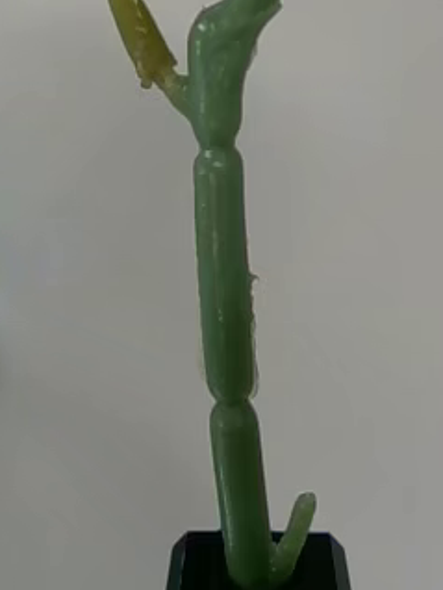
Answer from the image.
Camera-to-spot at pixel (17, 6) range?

Close to 18.9 inches.

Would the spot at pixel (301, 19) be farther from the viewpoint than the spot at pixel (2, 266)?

Nope

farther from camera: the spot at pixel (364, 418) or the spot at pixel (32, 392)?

That would be the spot at pixel (32, 392).

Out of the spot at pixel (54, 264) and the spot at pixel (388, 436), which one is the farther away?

Looks like the spot at pixel (54, 264).

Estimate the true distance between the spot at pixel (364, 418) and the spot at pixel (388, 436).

About 0.5 inches apart.

